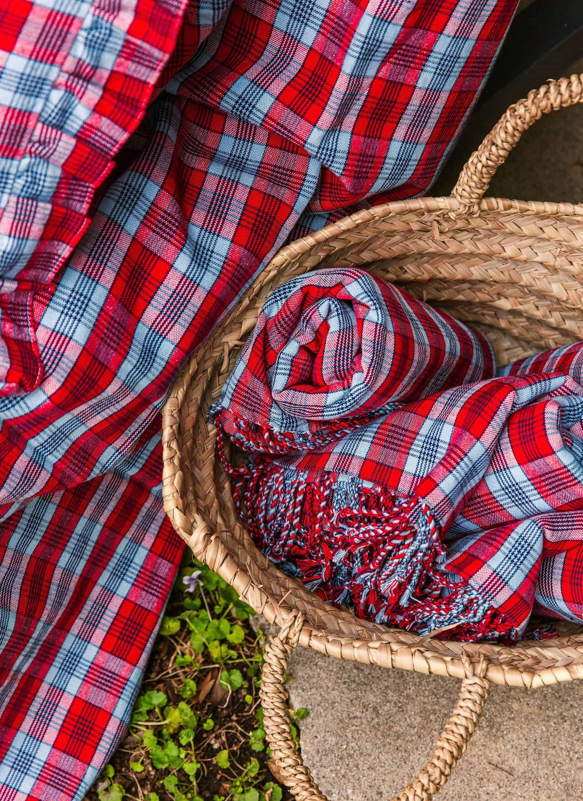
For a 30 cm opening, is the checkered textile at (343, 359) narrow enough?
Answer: yes
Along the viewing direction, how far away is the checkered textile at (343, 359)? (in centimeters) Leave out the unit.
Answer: 78.1
